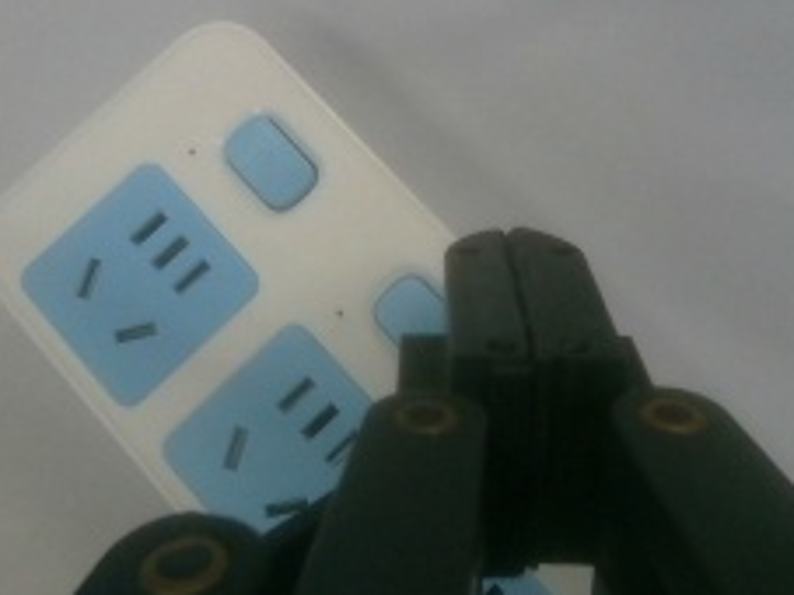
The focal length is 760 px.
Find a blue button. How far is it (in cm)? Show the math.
Location: (267, 159)
Edge pixels: (237, 129), (302, 193)
Size in the image = √((302 - 237)² + (193 - 129)²) = 91 px
Real size ≈ 1.8 cm
Distance from the camera = focal length × real size / size in the image = 760 × 1.8 / 91 = 15.0 cm
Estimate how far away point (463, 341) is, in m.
0.082
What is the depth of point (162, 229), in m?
0.143
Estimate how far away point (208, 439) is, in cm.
13.6
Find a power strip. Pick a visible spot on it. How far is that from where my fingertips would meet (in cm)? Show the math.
Where the fingertips would meet: pixel (499, 285), depth ≈ 11.2 cm
Power strip: pixel (211, 250), depth ≈ 14.1 cm
Ahead = object depth - fingertip depth = 14.1 - 11.2 = 2.9 cm
Right of the fingertips ≈ -5.1 cm
Down from the fingertips ≈ -0.5 cm
Straight-line distance = √(ahead² + right² + down²) = √(2.9² + (-5.1)² + (-0.5)²) = 5.9 cm
